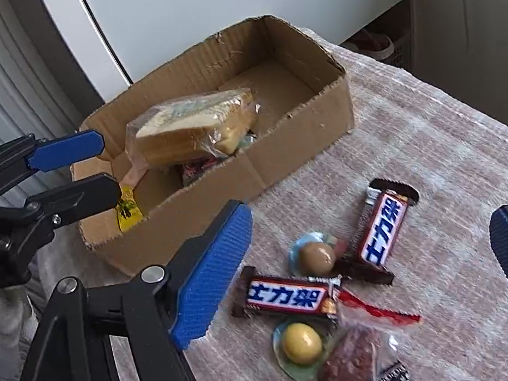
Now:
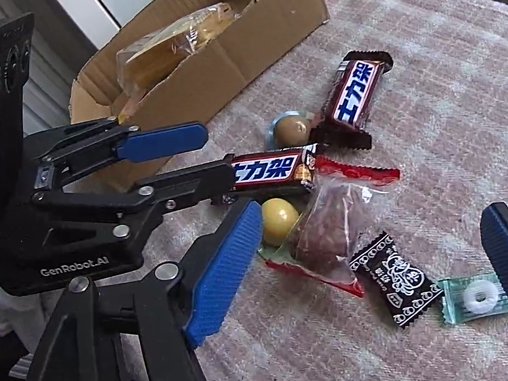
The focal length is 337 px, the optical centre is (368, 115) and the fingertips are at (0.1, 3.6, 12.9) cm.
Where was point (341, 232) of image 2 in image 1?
[368, 371]
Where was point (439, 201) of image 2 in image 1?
[449, 338]
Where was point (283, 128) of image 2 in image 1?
[308, 255]
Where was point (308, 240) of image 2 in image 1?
[338, 375]
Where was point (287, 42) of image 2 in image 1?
[311, 151]
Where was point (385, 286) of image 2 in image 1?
out of view
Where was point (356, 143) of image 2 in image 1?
[379, 280]
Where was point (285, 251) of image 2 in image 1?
[312, 375]
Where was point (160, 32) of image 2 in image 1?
[175, 107]
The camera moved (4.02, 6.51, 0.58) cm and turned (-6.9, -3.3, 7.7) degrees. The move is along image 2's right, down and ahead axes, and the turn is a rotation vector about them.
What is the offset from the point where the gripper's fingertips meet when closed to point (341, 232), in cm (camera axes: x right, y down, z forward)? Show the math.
Same point in image 1: (368, 371)
Lens distortion: too large to triangulate
Estimated depth ≈ 15.7 cm
Right of the camera ≈ -1.3 cm
Down from the camera ≈ 5.7 cm
Offset = (right, down, depth) - fingertips = (-1.3, 5.7, 15.7) - (0.1, 3.6, 12.9) = (-1.4, 2.1, 2.8) cm
Between the fingers? no
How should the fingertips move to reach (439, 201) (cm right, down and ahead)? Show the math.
Same point in image 1: (449, 338)
Lens distortion: too large to triangulate
Estimated depth ≈ 18.6 cm
Right of the camera ≈ 4.1 cm
Down from the camera ≈ 4.9 cm
Offset = (right, down, depth) - fingertips = (4.1, 4.9, 18.6) - (0.1, 3.6, 12.9) = (4.0, 1.3, 5.7) cm
Between the fingers? no
